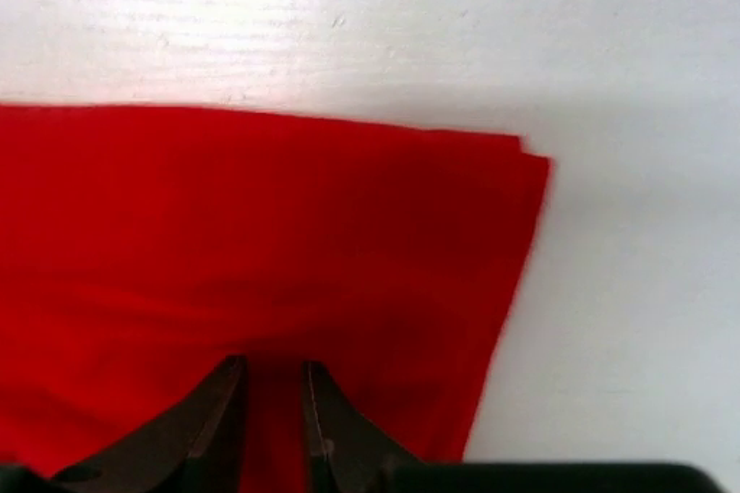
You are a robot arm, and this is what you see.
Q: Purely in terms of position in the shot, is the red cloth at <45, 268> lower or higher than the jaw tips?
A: The red cloth at <45, 268> is higher in the shot.
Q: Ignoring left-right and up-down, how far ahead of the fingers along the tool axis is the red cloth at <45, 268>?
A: Moving straight along its axis, the tool tip reaches the level of the red cloth at <45, 268> after 1.7 cm.
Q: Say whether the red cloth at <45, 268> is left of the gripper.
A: yep
